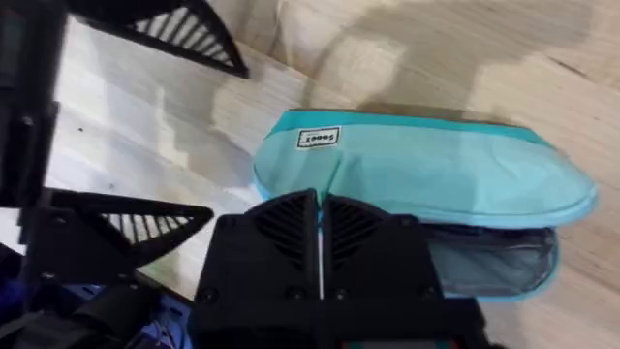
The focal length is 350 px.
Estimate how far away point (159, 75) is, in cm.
33.1
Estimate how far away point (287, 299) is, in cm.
10.8
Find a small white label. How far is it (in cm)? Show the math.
Location: (315, 137)
Opposite edges: (299, 139), (338, 136)
Size in the image = sqrt((338 - 299)^2 + (139 - 136)^2) = 39 px
Real size ≈ 3.1 cm
Depth = focal length * real size / size in the image = 350 * 3.1 / 39 = 27.8 cm
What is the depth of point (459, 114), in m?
0.284
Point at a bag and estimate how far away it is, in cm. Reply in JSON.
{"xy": [472, 175], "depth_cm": 22.3}
